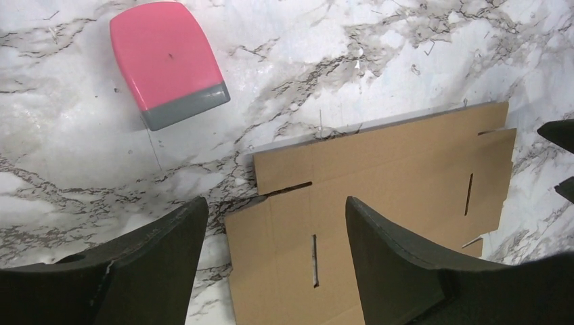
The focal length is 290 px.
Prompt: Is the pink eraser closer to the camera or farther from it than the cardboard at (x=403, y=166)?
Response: Closer

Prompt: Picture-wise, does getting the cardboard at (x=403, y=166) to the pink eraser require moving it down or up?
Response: Up

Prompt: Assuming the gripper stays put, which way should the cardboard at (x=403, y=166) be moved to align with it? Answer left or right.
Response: Left

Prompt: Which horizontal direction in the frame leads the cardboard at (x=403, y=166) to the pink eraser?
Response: Left

